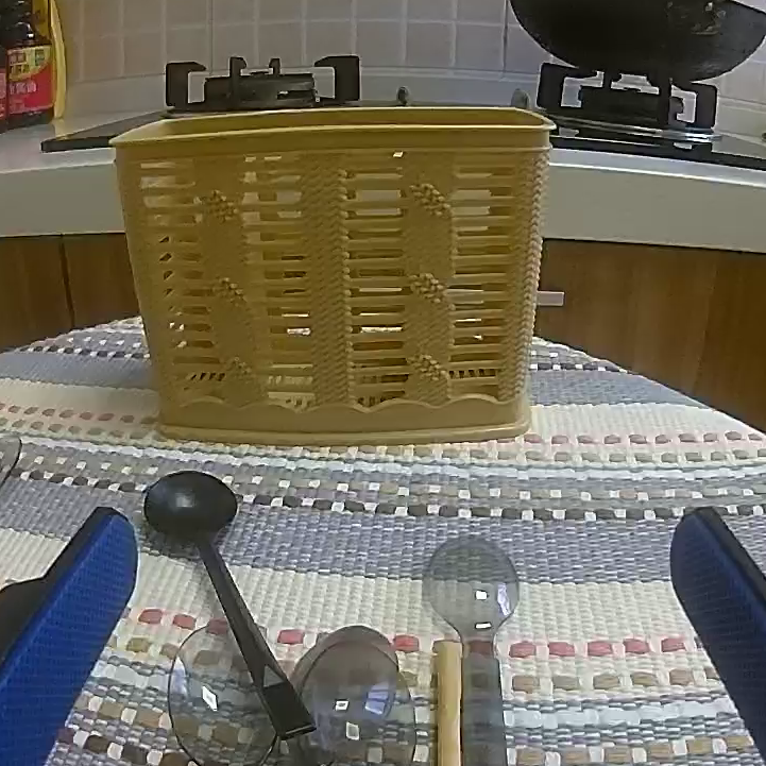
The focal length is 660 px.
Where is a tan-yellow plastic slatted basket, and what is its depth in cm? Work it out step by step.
Position in the image: (334, 269)
Edges: (135, 279), (537, 274)
Size in pixels = √((537 - 135)² + (279 - 274)²) = 402 px
Physical size ≈ 17.5 cm
Depth = focal length · physical size / size in pixels = 660 · 17.5 / 402 = 28.7 cm
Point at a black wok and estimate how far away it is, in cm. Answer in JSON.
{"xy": [634, 24], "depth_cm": 56.1}
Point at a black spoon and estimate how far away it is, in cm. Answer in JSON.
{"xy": [186, 504], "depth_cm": 24.2}
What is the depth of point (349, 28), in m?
0.90
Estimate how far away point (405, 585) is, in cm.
22.2
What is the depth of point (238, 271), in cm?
26.5
